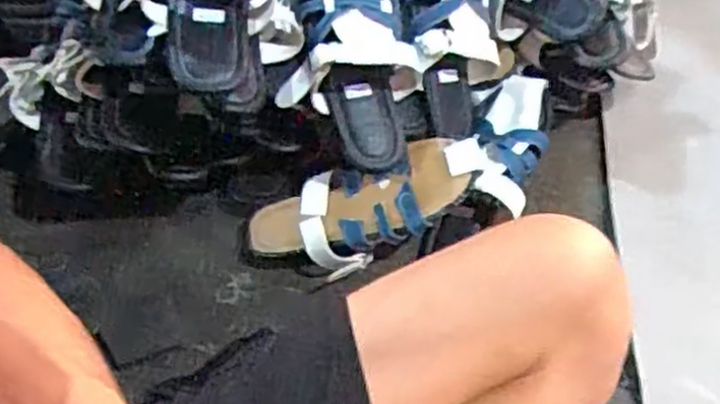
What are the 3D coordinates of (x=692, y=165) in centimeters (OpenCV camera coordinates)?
(36.5, -3.9, 79.2)

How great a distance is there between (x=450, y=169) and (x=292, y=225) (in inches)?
6.44

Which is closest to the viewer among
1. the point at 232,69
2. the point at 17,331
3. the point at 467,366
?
the point at 17,331

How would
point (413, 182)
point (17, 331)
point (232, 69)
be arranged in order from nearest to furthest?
point (17, 331) → point (232, 69) → point (413, 182)

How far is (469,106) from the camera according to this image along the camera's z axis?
785 millimetres

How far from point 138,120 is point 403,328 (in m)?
0.38

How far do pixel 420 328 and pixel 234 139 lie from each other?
34.8 cm

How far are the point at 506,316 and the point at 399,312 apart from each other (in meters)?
0.07

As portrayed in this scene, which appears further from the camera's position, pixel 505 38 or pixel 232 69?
pixel 505 38

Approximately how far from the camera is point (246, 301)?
72.7 centimetres

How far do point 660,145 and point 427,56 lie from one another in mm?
300

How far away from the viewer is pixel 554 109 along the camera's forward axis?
78.0 centimetres

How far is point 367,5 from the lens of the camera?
2.259ft

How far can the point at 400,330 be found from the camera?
1.522 ft

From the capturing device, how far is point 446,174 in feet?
2.23

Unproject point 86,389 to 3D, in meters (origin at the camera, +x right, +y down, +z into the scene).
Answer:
(-0.123, 0.085, 0.336)

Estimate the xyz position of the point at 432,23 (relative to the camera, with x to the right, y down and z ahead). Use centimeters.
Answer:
(6.9, -16.8, 69.8)

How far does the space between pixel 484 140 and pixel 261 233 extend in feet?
0.79

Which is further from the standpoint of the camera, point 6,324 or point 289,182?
point 289,182

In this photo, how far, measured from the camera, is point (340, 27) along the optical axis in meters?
0.67

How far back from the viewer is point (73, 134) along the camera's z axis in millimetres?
744

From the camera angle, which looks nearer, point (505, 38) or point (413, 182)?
point (413, 182)

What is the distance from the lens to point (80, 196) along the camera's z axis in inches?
30.42
